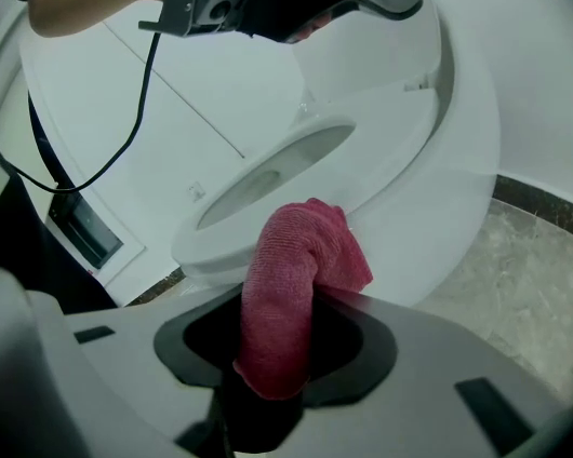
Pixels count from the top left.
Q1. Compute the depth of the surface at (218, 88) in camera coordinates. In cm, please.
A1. about 59 centimetres

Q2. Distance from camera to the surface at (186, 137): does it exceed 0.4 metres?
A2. yes

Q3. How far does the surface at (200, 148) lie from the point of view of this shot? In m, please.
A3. about 0.72 metres

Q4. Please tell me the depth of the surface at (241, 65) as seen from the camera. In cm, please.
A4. about 56 centimetres

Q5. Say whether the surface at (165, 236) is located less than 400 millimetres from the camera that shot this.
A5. no

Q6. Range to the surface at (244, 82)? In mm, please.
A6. about 616 millimetres

